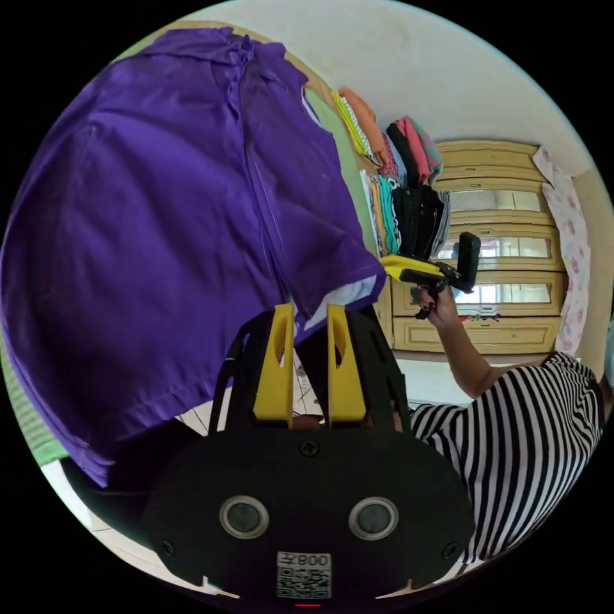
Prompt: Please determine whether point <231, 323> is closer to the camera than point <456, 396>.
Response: Yes.

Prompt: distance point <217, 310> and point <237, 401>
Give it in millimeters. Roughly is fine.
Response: Roughly 103 mm.

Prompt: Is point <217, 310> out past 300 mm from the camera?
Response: No.

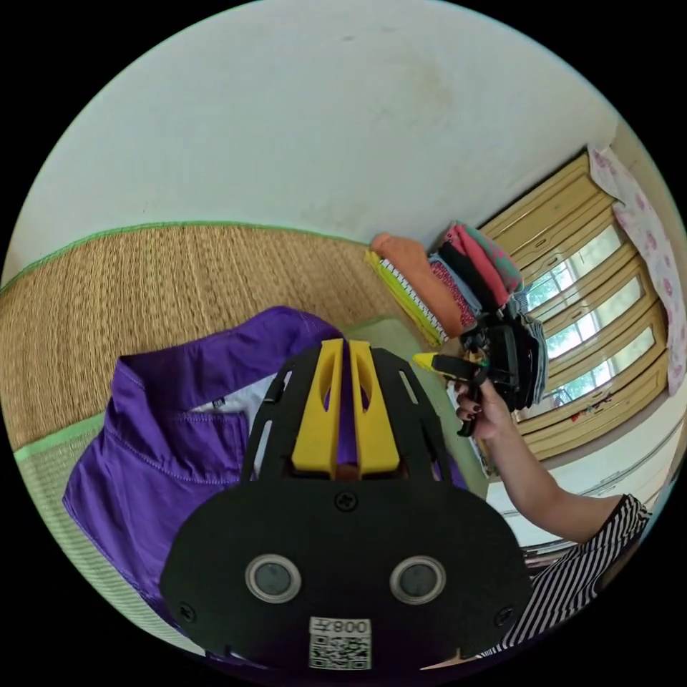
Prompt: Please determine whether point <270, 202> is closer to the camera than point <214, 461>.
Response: No.

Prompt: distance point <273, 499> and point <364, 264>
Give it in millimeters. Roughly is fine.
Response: Roughly 596 mm.

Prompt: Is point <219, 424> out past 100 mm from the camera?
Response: Yes.

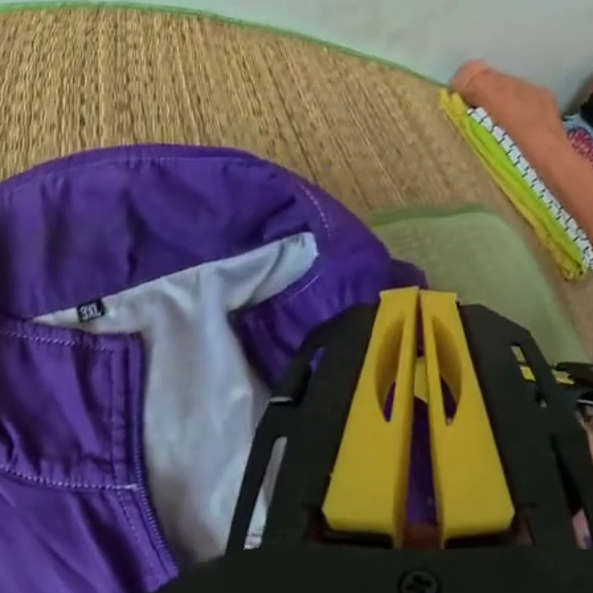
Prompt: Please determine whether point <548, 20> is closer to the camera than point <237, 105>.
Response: No.

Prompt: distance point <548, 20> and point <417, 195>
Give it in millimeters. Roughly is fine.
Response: Roughly 483 mm.

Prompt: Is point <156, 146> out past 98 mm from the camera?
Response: Yes.

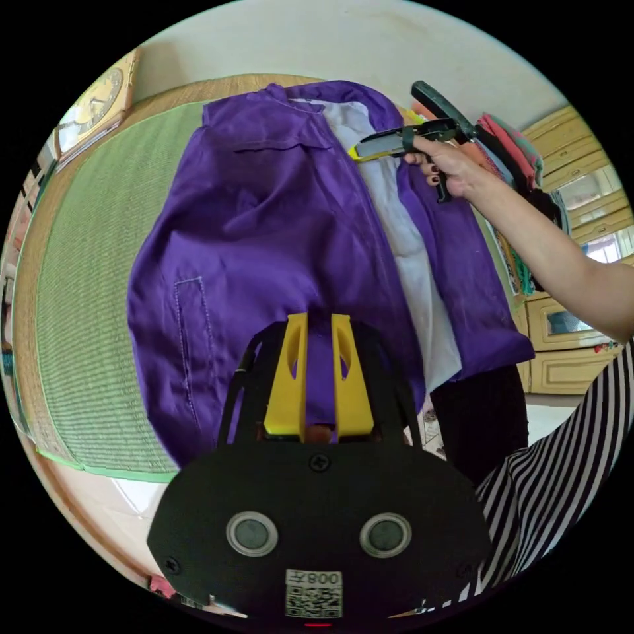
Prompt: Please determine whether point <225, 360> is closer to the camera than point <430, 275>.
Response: Yes.

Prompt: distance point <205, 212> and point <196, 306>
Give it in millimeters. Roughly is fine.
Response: Roughly 102 mm.

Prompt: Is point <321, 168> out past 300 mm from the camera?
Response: No.

